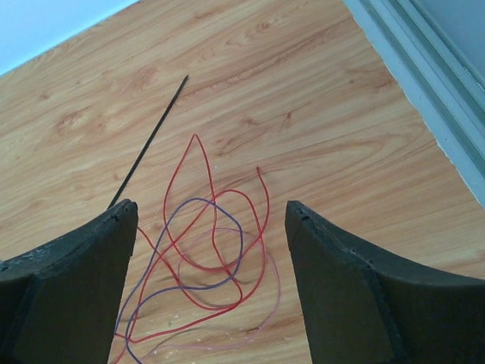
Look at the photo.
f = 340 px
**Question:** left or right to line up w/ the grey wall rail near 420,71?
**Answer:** Right, judging by the image.

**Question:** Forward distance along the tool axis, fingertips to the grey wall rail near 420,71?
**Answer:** 18.7 cm forward.

